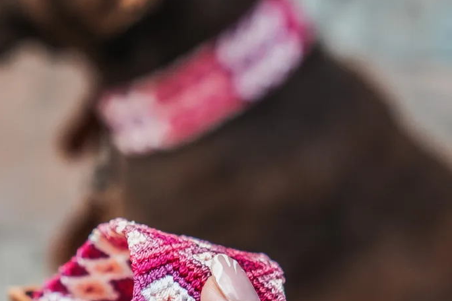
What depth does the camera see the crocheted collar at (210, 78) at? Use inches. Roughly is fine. 40
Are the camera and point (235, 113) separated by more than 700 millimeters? yes
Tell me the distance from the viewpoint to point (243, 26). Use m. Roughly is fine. 1.01
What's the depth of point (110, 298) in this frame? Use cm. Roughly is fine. 65
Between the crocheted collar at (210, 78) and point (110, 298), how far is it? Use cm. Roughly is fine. 39
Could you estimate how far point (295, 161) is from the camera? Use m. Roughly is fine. 1.01
